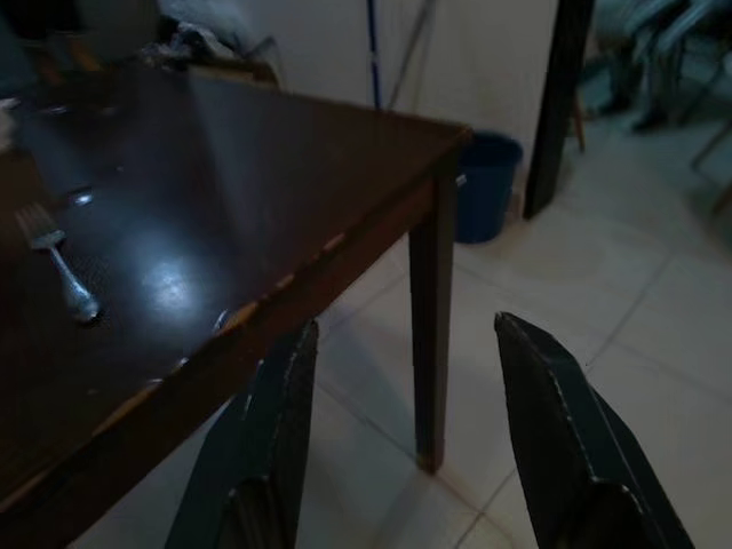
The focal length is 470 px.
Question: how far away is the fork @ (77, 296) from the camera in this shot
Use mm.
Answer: 328

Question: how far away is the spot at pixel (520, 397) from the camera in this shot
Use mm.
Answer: 92

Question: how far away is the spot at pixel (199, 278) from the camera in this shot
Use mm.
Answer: 337

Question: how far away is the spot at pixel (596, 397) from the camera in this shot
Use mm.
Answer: 80

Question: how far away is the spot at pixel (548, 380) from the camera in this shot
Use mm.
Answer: 82

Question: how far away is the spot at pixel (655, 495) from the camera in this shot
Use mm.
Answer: 66

